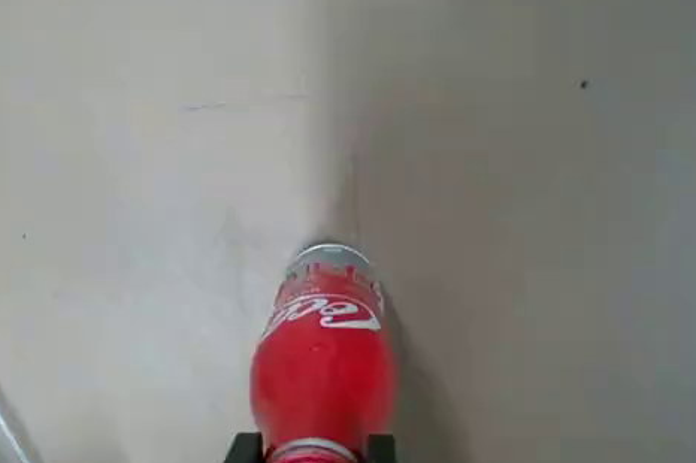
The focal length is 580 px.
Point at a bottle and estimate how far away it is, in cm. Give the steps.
Location: (323, 365)
Edges: (254, 413), (390, 413)
Size in the image = 390 - 254 = 136 px
Actual size ~ 4.0 cm
Distance = focal length * actual size / size in the image = 580 * 4.0 / 136 = 17.1 cm
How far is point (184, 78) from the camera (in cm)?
28.8
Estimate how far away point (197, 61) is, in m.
0.285
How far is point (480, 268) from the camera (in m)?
0.300
